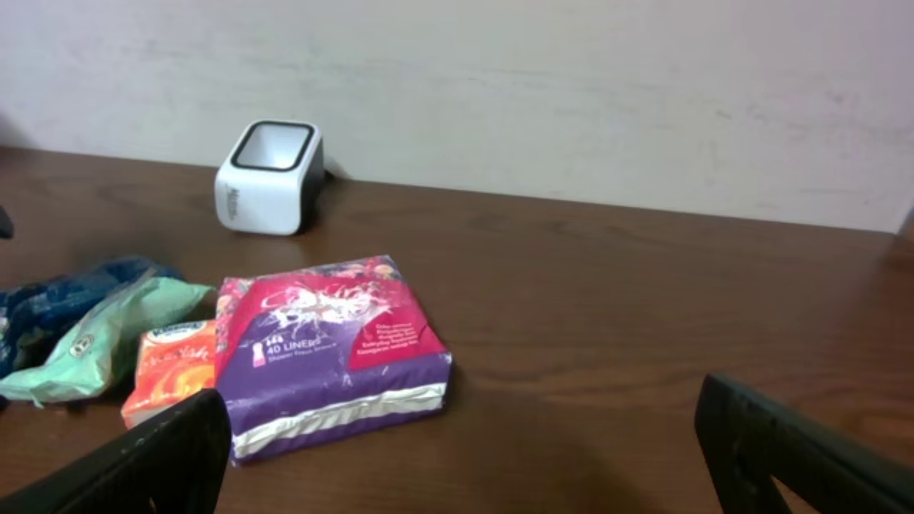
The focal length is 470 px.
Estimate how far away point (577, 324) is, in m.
0.392
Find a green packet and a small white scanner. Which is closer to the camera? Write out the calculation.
Green packet: at (90, 361), depth ≈ 25.7 cm
Small white scanner: at (272, 172), depth ≈ 46.2 cm
Depths: 25.7 < 46.2
Answer: green packet
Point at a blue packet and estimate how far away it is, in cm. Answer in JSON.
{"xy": [43, 307], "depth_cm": 31.3}
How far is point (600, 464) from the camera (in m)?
0.279
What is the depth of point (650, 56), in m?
0.514
